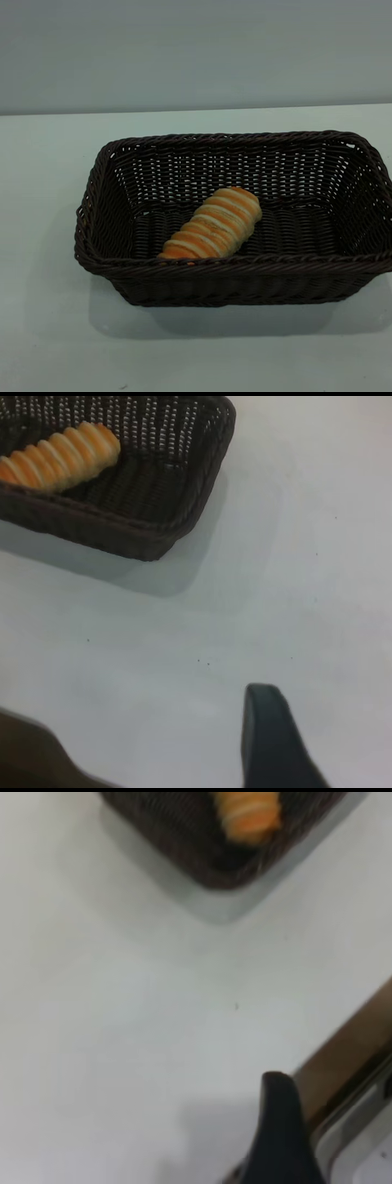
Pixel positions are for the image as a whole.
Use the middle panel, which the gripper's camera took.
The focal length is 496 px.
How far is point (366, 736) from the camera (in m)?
0.43
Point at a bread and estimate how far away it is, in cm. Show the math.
Pixel: (55, 457)
Endpoints: (46, 440), (67, 488)
Span in pixels = sqrt((67 - 46)^2 + (488 - 440)^2) = 52 px
Physical span ≈ 5.3 cm
Depth = focal length * physical span / span in pixels = 496 * 5.3 / 52 = 50.6 cm
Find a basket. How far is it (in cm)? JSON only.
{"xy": [133, 535], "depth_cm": 42.2}
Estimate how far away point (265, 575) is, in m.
0.51
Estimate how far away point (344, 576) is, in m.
0.51
